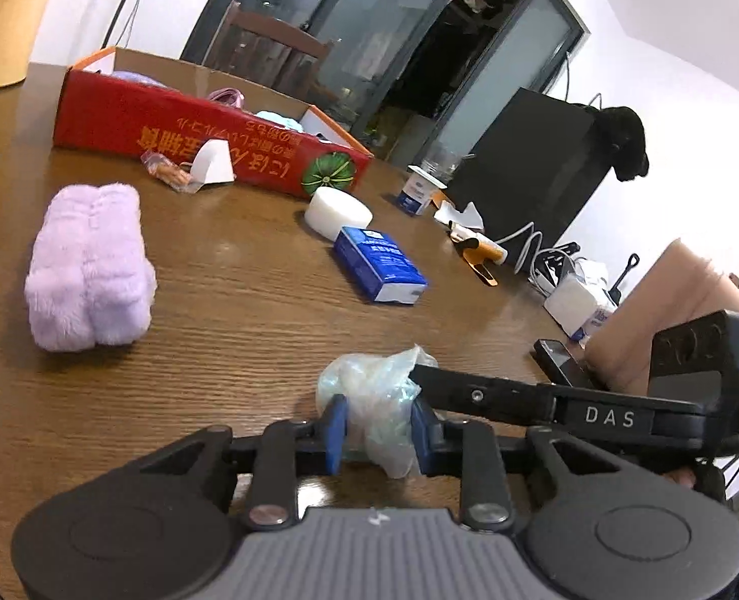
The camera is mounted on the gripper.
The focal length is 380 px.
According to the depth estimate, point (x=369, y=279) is 297mm from the camera.
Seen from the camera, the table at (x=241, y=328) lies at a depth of 199mm.
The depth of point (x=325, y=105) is 2074mm.
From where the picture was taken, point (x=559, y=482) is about 64mm away.
